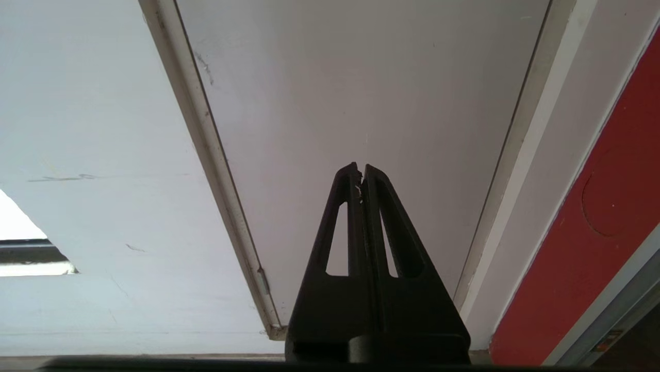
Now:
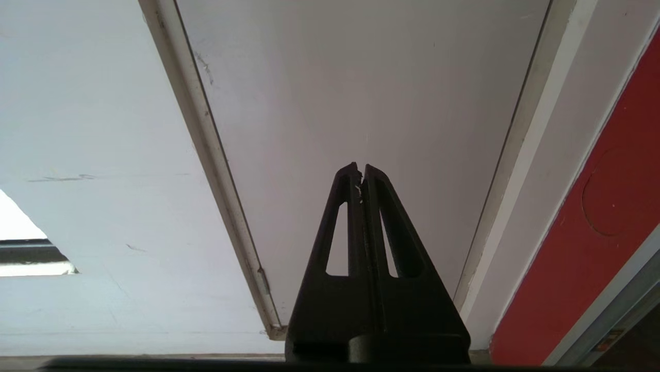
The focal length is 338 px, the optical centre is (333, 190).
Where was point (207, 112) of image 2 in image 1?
[207, 113]
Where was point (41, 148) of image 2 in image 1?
[41, 147]
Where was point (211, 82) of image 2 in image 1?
[211, 82]
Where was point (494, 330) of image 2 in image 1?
[494, 331]
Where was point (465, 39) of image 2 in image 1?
[464, 39]
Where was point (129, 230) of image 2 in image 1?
[129, 230]
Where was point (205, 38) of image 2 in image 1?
[205, 38]
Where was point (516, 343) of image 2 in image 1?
[516, 344]
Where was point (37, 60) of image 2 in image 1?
[37, 60]
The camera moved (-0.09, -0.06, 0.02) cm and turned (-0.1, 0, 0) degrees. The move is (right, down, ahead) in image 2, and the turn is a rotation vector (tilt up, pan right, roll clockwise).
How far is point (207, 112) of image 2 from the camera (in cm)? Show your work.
Match in image 1: (207, 113)
Lens distortion: small
With the camera's turn undone = (207, 113) rotated by (0.1, 0, 0) degrees = (207, 112)
Parallax in x = 207 − 207 = 0 px, too small to triangulate
Depth by eye ≈ 56.6 cm
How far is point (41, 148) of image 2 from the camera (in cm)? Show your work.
Match in image 1: (41, 147)
Lens distortion: small
With the camera's turn undone = (41, 147) rotated by (0.1, 0, 0) degrees = (41, 146)
Parallax in y = 146 − 148 = -2 px, too small to triangulate
Depth by eye ≈ 58.6 cm
